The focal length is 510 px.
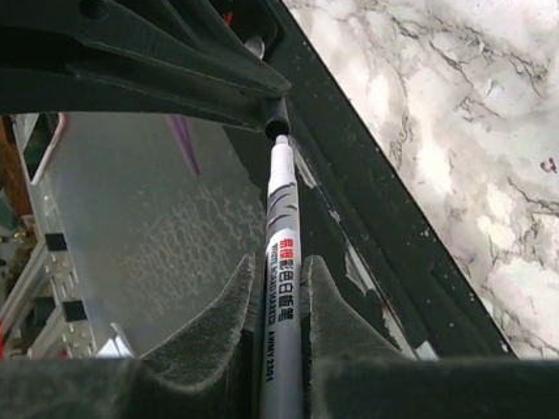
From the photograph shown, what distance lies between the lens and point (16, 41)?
18.2 cm

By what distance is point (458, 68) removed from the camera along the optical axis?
0.331 m

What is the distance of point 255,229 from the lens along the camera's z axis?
0.472 metres

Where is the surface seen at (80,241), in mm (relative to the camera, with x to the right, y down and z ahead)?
(-281, 45, 745)

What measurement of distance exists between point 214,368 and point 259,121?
157 mm

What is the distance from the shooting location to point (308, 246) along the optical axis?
424mm

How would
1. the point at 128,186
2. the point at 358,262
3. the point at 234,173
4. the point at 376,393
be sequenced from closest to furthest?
1. the point at 376,393
2. the point at 358,262
3. the point at 234,173
4. the point at 128,186

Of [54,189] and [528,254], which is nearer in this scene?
[528,254]

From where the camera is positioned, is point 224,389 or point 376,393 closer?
point 376,393

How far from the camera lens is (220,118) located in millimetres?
215

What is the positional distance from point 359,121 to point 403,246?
0.337 feet

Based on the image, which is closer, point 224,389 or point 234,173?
point 224,389

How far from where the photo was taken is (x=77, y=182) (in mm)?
757

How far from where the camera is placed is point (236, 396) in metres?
0.074

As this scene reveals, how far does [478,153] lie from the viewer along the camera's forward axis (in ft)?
1.052

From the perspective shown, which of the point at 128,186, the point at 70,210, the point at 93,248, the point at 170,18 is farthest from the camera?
the point at 70,210

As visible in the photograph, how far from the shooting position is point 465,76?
32.8 centimetres

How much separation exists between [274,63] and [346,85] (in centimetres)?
9.0

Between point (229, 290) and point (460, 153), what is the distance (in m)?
0.257

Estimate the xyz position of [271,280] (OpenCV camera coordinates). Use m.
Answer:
(-0.002, 0.018, 0.130)

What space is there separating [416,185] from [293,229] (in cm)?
22.2

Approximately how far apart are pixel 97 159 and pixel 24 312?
12.83 inches

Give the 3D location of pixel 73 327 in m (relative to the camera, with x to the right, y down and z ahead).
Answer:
(-0.279, 0.161, 0.717)
